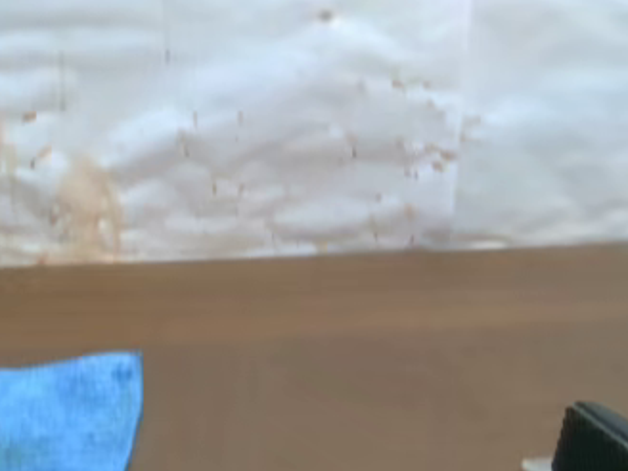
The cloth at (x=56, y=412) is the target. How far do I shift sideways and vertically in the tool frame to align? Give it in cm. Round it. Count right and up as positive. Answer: [-16, -25]
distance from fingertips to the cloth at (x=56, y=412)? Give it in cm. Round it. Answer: 39
